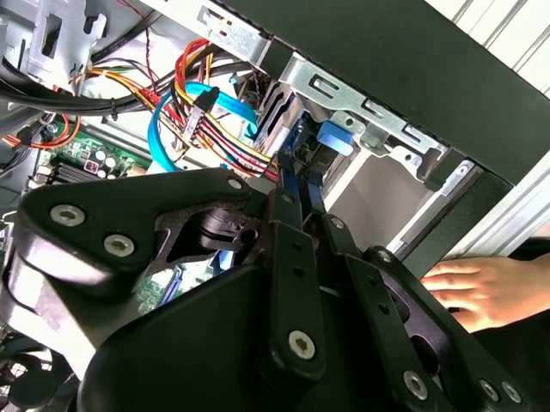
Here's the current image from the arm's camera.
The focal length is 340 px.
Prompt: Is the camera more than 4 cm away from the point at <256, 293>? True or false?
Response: true

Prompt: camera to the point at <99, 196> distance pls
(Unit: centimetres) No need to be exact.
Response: approx. 8 cm

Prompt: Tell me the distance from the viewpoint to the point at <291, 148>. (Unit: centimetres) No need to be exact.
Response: approx. 17 cm

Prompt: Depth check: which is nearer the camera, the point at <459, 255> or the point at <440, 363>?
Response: the point at <440, 363>

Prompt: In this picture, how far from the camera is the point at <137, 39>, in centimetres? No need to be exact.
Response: approx. 26 cm

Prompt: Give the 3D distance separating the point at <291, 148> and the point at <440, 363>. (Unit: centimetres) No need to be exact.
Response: approx. 11 cm

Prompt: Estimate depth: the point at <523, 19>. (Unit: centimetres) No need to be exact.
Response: approx. 28 cm

